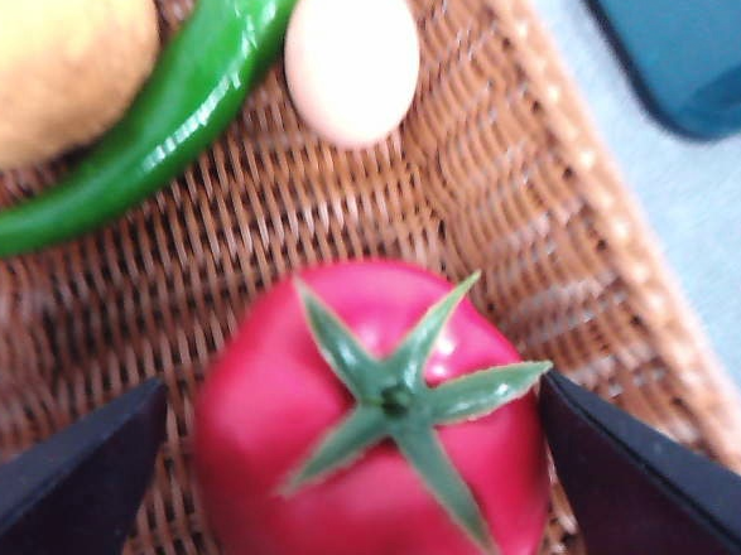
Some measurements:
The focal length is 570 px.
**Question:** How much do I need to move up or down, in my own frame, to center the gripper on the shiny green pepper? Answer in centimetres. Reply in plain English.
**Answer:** According to the wrist camera, the shiny green pepper sits relative to the claw's center line at 4.9 cm up.

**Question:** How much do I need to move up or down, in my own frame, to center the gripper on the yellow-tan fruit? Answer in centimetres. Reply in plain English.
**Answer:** According to the wrist camera, the yellow-tan fruit sits relative to the claw's center line at 6.8 cm up.

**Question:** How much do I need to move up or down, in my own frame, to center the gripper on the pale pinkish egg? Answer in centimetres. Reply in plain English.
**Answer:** According to the wrist camera, the pale pinkish egg sits relative to the claw's center line at 6.7 cm up.

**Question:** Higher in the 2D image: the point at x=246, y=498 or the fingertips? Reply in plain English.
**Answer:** In the 2D image, the fingertips appear higher than the point at x=246, y=498.

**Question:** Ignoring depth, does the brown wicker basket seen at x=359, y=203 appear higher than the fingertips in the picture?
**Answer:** Yes.

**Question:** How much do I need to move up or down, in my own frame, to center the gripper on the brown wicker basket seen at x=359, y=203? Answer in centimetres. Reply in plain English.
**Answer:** According to the wrist camera, the brown wicker basket sits relative to the claw's center line at 1.6 cm up.

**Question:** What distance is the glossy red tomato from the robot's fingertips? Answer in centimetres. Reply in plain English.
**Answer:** From the end effector fingertips to the glossy red tomato it is 1.5 cm.

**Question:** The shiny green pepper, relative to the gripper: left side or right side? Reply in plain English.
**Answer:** In this image, the shiny green pepper sits on the gripper's left.

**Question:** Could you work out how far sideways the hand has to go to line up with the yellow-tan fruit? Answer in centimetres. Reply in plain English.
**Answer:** The off-center distance of the yellow-tan fruit from the gripper centerline is 8.0 cm left.

